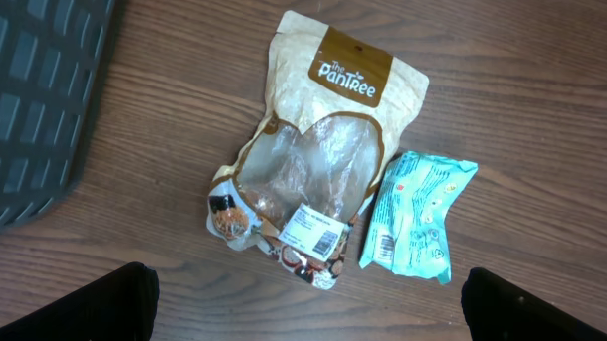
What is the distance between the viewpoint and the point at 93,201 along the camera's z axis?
0.975 ft

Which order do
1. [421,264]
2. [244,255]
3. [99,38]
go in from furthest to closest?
[244,255] → [421,264] → [99,38]

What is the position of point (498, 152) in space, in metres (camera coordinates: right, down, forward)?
(0.198, -0.018, 0.324)

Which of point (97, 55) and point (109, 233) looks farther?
point (109, 233)

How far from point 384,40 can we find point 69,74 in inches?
10.52

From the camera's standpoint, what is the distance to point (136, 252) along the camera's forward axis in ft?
0.985

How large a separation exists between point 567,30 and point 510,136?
13.0 centimetres

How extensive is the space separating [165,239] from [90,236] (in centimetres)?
6.8

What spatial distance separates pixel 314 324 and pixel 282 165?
0.160 m

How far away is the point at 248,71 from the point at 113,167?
15.3 centimetres

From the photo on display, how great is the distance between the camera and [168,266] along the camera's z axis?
0.302 meters

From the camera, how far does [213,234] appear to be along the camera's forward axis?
0.919 feet

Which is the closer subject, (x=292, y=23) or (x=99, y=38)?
(x=99, y=38)

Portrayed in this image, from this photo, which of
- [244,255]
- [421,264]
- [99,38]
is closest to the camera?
[99,38]

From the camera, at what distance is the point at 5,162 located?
18.7 centimetres

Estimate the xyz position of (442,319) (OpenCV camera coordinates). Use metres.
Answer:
(0.139, 0.149, 0.320)

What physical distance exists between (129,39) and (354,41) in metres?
0.210

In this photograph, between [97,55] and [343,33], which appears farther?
[343,33]

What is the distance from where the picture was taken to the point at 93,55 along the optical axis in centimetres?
24.6

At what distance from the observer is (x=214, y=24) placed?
0.305 meters

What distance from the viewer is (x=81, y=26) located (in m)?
0.223

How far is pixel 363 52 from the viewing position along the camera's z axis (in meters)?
0.299

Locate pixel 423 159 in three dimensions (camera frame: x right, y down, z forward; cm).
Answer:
(10.6, -1.0, 28.4)
